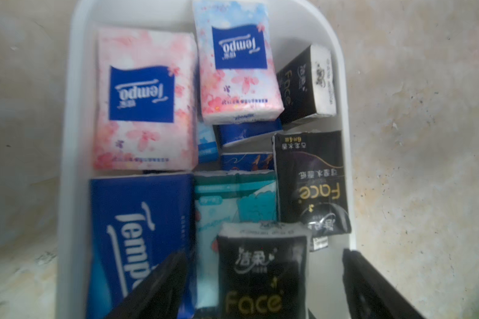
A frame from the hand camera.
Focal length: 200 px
left/right distance from the fingertips to the black packet located at column 261, row 290
A rough figure will do. Write numbers in words.
=> Three millimetres left.
